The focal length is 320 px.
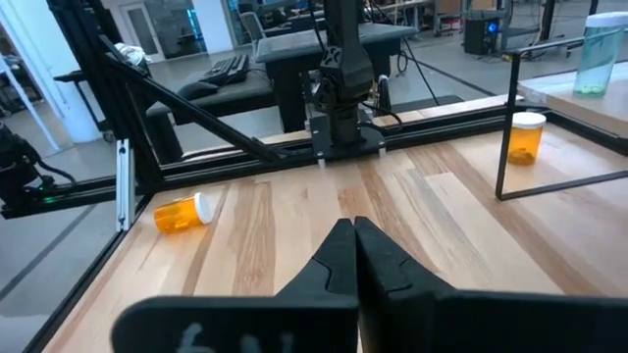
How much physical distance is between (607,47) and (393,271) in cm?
30.7

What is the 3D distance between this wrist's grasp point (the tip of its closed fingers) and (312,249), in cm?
27.8

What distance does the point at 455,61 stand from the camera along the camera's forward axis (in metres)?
4.27

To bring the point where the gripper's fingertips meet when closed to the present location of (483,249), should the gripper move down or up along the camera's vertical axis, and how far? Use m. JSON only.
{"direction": "down", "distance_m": 0.057}

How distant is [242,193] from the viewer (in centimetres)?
52.2

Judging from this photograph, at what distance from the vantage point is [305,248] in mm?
380

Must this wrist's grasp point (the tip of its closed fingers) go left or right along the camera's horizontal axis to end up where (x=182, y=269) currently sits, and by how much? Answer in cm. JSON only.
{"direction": "left", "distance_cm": 17.6}

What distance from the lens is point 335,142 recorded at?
0.57 m

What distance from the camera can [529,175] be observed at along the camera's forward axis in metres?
0.43

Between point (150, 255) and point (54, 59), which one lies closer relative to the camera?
point (150, 255)

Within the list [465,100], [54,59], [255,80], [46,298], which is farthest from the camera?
[54,59]

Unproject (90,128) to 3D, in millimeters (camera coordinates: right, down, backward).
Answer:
(-2616, -568, -3617)

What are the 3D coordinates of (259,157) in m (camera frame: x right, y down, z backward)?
(-0.103, -0.037, -0.562)

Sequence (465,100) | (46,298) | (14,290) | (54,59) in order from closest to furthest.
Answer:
(46,298), (14,290), (465,100), (54,59)

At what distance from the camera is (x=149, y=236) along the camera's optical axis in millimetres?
454

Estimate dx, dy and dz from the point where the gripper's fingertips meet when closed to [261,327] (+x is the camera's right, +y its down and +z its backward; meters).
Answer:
(-0.017, -0.002, 0.074)

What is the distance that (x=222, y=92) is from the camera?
0.91m

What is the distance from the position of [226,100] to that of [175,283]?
62.4 centimetres

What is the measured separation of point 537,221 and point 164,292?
0.43m

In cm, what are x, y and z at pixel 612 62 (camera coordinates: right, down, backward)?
(24.0, -9.5, -25.6)

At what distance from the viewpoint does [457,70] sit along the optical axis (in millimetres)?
3927

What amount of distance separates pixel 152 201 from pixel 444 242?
471mm

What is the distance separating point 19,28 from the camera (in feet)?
10.12

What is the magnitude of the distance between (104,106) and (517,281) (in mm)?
593

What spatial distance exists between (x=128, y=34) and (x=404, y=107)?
379.9cm

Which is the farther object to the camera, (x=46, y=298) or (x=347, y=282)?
(x=46, y=298)

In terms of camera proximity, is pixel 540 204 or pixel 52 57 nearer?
pixel 540 204
